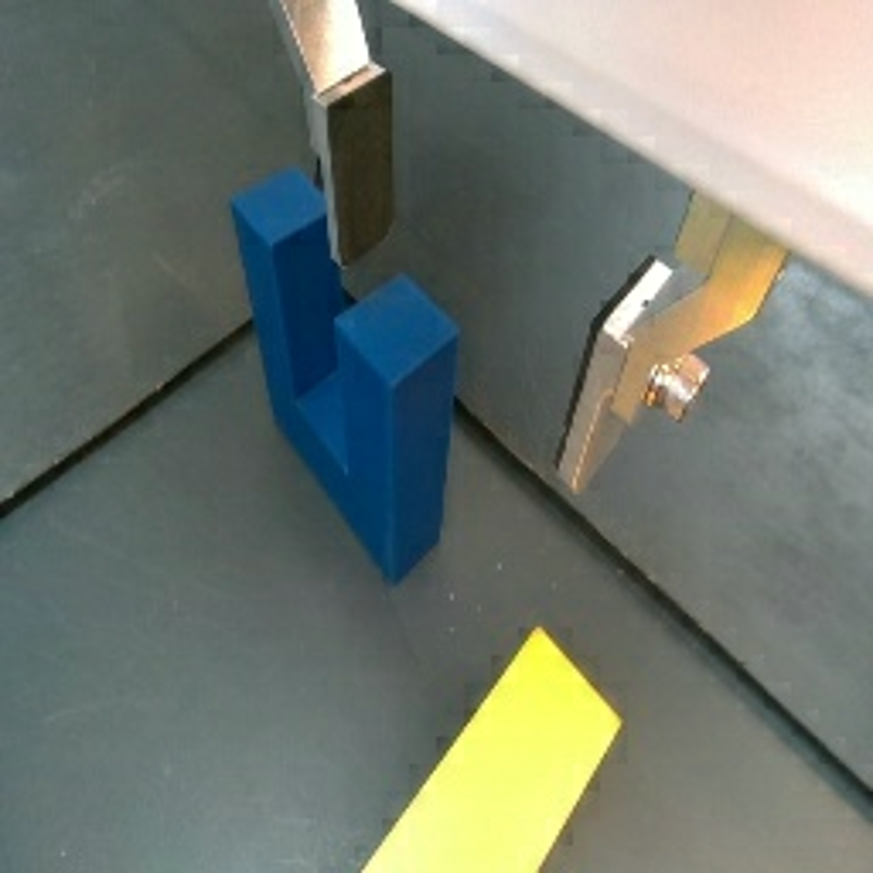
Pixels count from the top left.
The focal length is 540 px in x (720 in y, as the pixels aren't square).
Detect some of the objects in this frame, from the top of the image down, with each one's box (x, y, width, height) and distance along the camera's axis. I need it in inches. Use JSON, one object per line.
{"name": "blue U-shaped block", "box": [232, 171, 225, 412], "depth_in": 7.2}
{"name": "yellow block", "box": [365, 631, 256, 242], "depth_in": 6.7}

